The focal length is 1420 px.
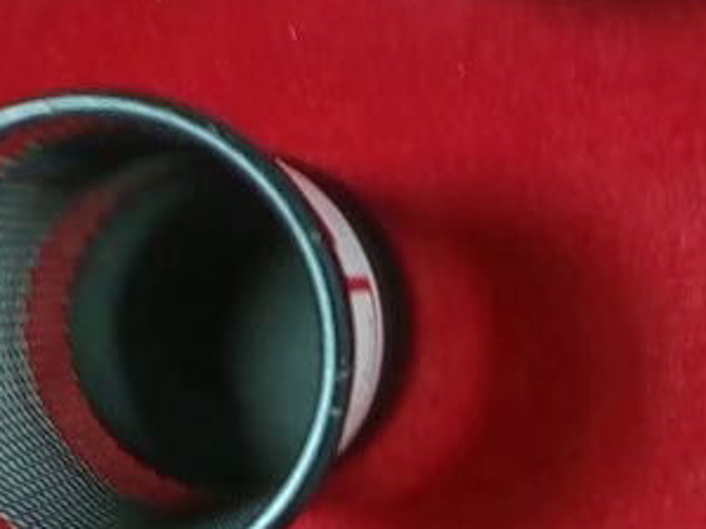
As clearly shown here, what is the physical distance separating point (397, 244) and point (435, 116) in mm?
30

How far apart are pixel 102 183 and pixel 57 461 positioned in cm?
6.1

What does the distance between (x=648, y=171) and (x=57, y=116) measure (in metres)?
0.14

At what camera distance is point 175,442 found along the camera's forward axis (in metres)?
0.33

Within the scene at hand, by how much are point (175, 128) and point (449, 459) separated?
119 millimetres

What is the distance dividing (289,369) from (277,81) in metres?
0.07

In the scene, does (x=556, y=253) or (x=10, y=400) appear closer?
(x=10, y=400)

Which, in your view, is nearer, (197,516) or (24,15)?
(197,516)

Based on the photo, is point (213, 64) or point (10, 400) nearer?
point (10, 400)

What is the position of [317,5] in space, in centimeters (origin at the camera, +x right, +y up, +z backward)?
(-0.8, 5.9, -33.5)

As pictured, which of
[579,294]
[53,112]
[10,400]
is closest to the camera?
[53,112]

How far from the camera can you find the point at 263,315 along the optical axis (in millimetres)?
332

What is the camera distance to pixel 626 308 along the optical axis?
32.1 cm

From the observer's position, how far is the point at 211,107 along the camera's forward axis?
338 millimetres

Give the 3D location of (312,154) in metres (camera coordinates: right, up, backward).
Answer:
(-0.009, 0.025, -0.333)

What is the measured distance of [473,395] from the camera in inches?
12.81

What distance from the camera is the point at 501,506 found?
1.062 feet

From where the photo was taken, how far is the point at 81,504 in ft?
0.93

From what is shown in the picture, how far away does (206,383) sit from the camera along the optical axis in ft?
1.09

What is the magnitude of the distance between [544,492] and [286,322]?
0.07 m

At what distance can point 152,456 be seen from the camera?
329 mm

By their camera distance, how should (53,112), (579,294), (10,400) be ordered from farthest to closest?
(579,294), (10,400), (53,112)

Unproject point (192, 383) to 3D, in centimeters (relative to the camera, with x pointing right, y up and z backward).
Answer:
(-3.8, -2.8, -33.3)
